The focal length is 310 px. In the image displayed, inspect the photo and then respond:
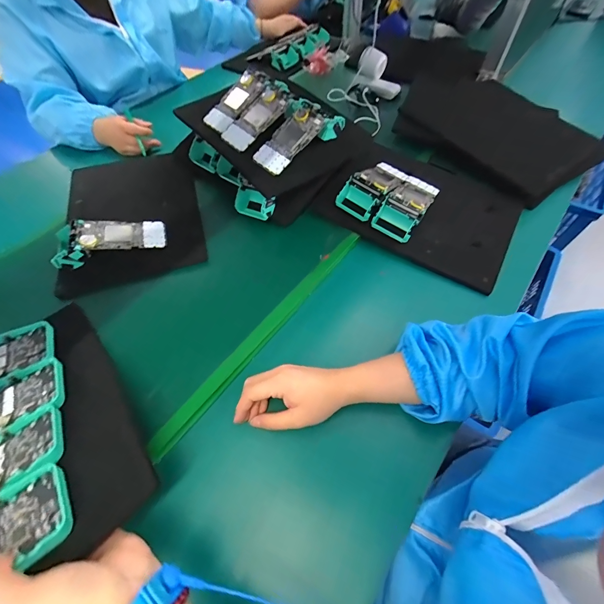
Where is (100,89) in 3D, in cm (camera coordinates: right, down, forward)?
(-53.7, -56.8, 81.4)

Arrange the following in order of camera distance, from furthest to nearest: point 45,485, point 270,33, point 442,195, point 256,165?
point 270,33 > point 442,195 > point 256,165 > point 45,485

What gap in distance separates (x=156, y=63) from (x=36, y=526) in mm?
1040

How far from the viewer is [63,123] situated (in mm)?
707

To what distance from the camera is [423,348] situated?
380 millimetres

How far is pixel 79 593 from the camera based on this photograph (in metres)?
0.235

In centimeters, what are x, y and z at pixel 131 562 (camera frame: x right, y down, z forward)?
(-14.6, 22.4, 26.1)

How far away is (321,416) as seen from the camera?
376 millimetres

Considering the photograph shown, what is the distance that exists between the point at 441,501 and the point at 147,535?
360 millimetres

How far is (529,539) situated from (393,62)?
3.409 feet

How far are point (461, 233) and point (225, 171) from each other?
48.3 centimetres

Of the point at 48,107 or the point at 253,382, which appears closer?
the point at 253,382

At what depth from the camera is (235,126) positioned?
567mm

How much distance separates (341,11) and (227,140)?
2.802ft

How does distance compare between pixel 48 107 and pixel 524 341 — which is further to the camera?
pixel 48 107

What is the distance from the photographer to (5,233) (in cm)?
65.7

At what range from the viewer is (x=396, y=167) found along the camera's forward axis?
2.033 feet

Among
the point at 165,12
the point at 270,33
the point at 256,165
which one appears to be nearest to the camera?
the point at 256,165

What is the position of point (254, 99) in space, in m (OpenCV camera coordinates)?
(-0.091, -0.386, 0.583)

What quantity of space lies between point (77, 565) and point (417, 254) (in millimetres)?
558

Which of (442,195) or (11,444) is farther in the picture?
(442,195)

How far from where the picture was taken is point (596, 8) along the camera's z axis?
42.74 inches

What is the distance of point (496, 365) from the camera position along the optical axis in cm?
35.6
